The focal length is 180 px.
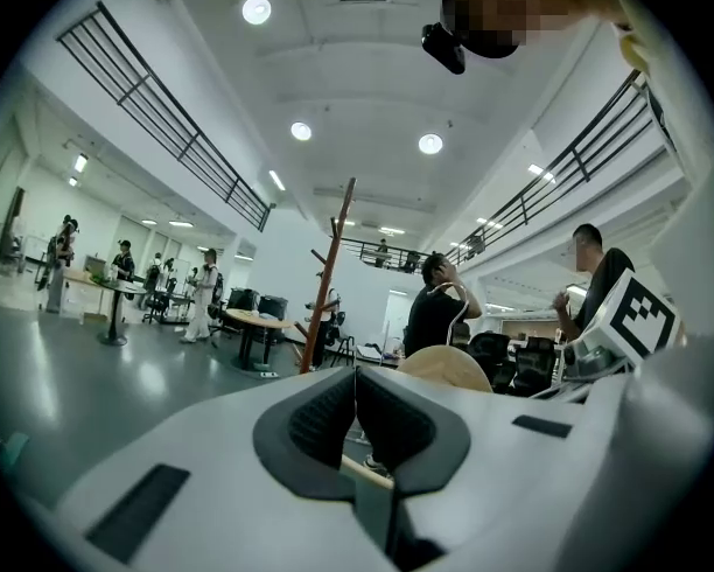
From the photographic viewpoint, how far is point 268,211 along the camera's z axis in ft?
16.710

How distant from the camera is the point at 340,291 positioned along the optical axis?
456.1 cm

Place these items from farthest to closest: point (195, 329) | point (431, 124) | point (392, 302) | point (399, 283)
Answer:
point (392, 302)
point (399, 283)
point (431, 124)
point (195, 329)

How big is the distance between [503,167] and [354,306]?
17.144ft

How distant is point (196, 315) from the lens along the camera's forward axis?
8.356 feet

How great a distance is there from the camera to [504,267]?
8.952 feet

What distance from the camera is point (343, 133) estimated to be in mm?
4048

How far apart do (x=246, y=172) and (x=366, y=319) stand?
5404mm

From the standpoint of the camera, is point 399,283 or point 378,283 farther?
point 399,283

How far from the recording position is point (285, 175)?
18.872 feet

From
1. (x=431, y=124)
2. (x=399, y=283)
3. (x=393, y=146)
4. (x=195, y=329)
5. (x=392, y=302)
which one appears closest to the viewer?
(x=195, y=329)

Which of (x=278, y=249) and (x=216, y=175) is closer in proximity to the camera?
(x=216, y=175)

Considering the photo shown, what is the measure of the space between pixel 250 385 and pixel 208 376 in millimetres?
562

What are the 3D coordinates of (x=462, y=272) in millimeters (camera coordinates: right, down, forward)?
(2812, -348, 4296)

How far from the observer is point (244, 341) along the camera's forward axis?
250.8 cm

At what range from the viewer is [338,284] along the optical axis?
4.604m

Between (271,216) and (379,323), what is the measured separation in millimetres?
4609

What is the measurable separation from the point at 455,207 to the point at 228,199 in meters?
7.146

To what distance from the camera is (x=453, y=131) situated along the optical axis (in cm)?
320.4

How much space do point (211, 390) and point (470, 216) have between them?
7.823 metres

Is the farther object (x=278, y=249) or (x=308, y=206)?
(x=308, y=206)

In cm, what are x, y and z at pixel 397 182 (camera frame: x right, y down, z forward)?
(144.4, -368.5, 567.0)

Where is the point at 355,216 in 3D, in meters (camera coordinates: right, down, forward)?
(-0.086, -3.524, 8.560)
